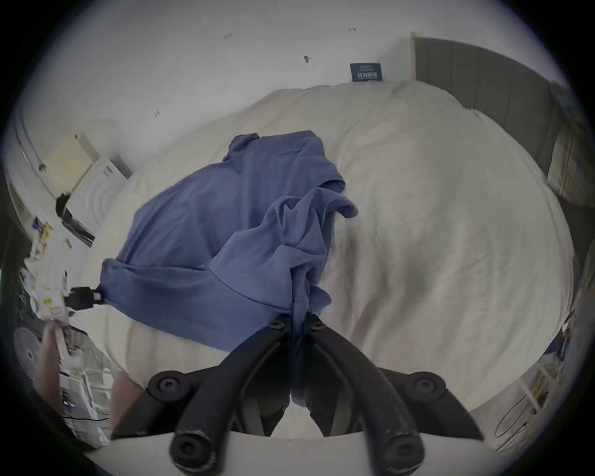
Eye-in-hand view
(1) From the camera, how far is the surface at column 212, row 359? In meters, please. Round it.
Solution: 0.17 m
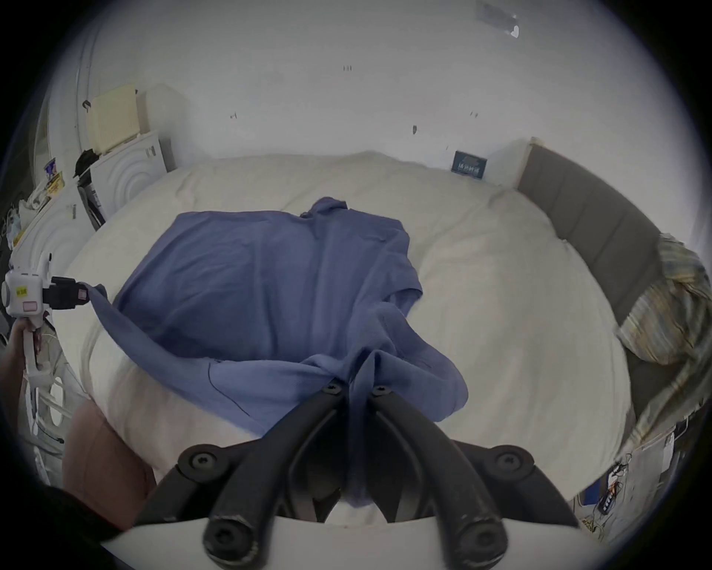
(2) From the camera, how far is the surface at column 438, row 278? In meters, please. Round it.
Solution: 0.34 m
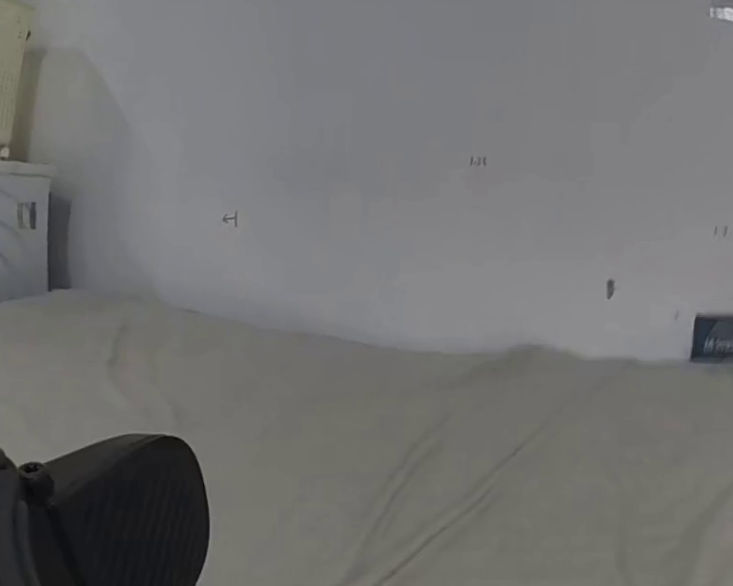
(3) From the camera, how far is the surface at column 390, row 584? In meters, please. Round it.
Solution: 0.45 m
